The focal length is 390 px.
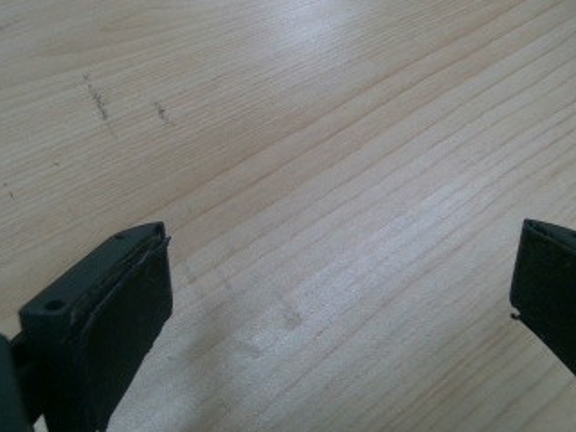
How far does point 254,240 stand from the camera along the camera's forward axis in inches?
5.32

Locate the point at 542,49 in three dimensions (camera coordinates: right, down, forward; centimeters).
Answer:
(11.8, -7.7, 17.6)

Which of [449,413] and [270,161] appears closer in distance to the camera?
[449,413]

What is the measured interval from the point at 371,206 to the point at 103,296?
0.318ft

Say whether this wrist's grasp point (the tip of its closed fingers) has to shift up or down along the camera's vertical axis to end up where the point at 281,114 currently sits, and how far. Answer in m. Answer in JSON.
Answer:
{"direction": "up", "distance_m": 0.048}

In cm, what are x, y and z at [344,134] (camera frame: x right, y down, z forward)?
(2.3, -3.3, 15.5)

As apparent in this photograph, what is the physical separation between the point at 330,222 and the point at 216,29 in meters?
0.114

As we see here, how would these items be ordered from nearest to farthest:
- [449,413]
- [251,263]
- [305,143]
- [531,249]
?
[531,249]
[449,413]
[251,263]
[305,143]

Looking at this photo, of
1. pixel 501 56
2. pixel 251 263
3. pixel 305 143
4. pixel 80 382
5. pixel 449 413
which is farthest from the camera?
pixel 501 56

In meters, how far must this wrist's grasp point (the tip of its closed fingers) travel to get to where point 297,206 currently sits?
0.032

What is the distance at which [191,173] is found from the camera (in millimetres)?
148

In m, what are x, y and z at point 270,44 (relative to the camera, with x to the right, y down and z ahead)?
(-0.008, -0.080, 0.180)

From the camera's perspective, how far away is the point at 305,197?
14.3 centimetres

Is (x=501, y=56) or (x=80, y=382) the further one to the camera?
(x=501, y=56)

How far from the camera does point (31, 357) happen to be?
6.0cm

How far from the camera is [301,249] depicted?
0.437 feet

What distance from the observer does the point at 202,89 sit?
0.168 meters

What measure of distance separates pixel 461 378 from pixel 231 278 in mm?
77

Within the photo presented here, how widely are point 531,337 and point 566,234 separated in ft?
0.174

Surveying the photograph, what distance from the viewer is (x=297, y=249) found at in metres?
0.133

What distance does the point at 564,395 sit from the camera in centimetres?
10.9

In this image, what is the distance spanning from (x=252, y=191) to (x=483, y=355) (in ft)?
0.303

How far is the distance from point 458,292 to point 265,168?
80 mm

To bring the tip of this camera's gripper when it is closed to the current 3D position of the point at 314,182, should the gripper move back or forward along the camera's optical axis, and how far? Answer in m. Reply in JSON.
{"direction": "forward", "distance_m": 0.033}

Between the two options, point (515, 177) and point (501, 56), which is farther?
point (501, 56)

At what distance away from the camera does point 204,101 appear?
16.4 cm

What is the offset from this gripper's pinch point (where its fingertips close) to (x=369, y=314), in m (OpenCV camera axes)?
(0.012, 0.024, 0.010)
